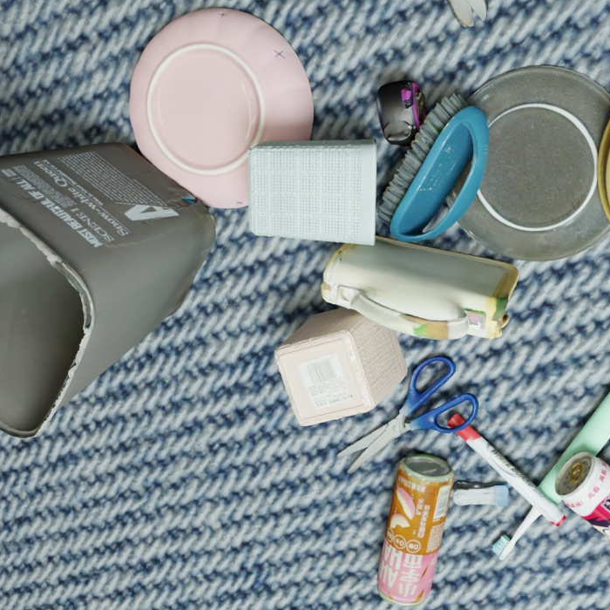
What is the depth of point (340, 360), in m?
0.717
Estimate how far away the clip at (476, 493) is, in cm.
81.0
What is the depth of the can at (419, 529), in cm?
81.3
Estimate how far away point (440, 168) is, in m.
0.688
